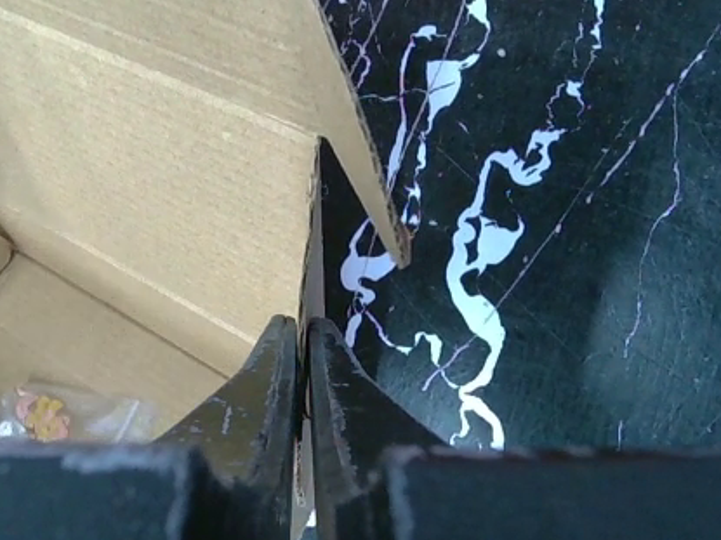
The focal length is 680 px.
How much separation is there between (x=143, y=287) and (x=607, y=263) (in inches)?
6.44

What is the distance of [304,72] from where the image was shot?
12.8 cm

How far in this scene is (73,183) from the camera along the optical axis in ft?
0.69

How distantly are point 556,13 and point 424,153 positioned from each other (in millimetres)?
67

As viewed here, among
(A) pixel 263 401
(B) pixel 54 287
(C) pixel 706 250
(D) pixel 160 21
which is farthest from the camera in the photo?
(B) pixel 54 287

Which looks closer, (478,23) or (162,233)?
(162,233)

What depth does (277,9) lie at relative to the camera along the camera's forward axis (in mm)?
119

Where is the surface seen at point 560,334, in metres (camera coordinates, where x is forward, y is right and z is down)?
(0.245, 0.070, 0.022)

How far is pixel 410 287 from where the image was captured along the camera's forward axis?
25.7 centimetres

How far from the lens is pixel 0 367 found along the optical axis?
28.4cm

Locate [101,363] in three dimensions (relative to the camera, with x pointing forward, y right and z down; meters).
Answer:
(0.278, -0.108, 0.039)

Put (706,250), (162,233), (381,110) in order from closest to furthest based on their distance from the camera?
(162,233), (706,250), (381,110)

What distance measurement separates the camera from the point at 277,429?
87 mm

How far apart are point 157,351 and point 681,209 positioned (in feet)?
0.66

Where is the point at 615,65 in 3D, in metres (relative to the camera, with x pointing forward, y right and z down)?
(0.237, 0.087, -0.070)

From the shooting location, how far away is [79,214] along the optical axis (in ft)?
0.74

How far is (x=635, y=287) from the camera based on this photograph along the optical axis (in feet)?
0.78

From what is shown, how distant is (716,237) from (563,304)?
5.3 centimetres

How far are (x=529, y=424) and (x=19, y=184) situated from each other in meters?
0.20

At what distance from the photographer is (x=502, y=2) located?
245mm

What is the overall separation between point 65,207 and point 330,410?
17.0 centimetres

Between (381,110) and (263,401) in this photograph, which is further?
(381,110)

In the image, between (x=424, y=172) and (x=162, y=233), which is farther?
(x=424, y=172)
